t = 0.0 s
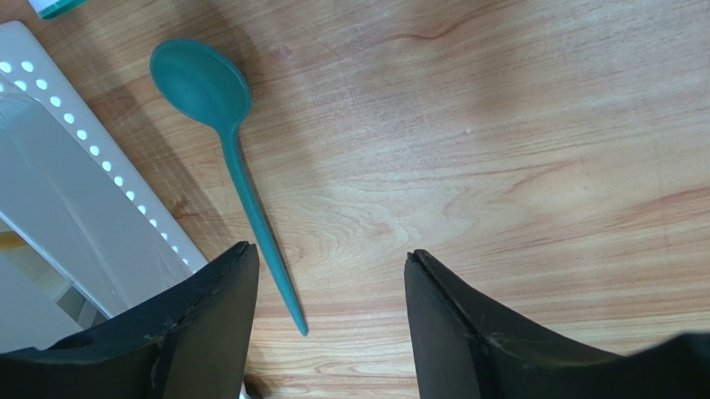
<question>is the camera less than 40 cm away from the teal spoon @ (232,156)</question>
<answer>yes</answer>
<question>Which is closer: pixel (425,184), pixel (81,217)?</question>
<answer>pixel (81,217)</answer>
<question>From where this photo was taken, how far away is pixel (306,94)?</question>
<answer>19.5 cm</answer>
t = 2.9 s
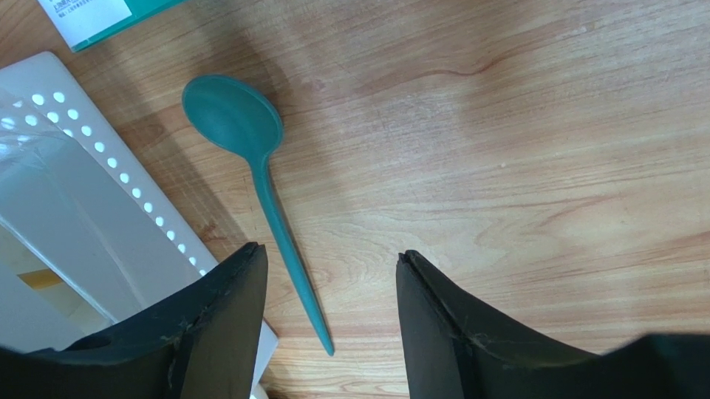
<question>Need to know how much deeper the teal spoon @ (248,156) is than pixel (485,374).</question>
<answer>14.5 cm</answer>
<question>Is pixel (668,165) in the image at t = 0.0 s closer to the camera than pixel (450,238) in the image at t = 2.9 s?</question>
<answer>yes</answer>
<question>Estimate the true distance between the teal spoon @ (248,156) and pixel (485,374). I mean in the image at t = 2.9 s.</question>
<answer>16.4 cm</answer>
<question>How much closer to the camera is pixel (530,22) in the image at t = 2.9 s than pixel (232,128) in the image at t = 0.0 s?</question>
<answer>5.2 cm</answer>
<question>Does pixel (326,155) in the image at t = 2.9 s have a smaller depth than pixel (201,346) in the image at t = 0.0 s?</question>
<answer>no</answer>
